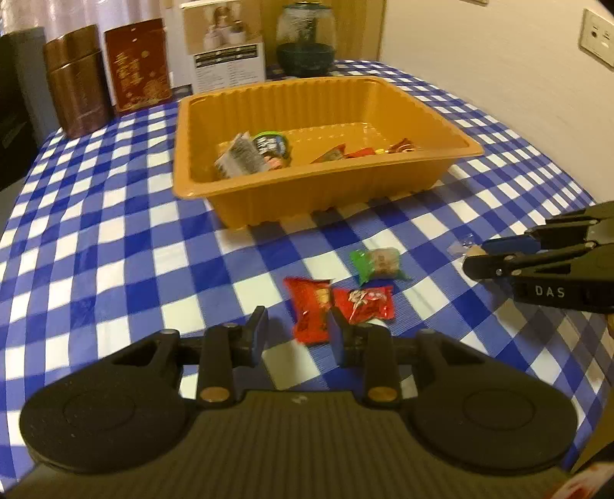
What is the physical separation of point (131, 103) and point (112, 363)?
50.9 cm

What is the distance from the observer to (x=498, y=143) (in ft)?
1.270

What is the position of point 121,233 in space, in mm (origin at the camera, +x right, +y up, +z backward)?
(-162, 8, -225)

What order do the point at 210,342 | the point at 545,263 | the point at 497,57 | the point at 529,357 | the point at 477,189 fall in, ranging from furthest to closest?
the point at 497,57
the point at 477,189
the point at 529,357
the point at 545,263
the point at 210,342

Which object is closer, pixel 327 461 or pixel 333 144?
pixel 327 461

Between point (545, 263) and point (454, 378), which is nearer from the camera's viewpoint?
point (454, 378)

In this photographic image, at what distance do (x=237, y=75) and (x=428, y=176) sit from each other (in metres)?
0.377

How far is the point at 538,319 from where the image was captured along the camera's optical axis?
0.172 meters

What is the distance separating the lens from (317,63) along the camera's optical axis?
503 mm

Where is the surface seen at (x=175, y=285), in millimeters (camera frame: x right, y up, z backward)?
(-91, -31, -195)

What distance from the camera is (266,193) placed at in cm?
20.5

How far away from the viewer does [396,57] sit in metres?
0.631

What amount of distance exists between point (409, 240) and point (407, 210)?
0.128 feet

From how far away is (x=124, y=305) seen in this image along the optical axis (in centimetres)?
17.8

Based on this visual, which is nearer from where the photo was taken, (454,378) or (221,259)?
(454,378)

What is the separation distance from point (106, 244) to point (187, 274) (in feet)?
0.308

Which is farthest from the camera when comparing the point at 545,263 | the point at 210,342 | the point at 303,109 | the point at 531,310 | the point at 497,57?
the point at 497,57

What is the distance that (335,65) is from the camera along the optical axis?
1.987 feet

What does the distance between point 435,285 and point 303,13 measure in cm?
52.8

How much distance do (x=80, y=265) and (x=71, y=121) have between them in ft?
1.103

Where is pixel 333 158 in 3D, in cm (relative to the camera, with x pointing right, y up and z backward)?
(3.1, 7.7, -25.4)

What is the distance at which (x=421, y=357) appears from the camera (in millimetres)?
80

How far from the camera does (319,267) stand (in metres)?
0.213
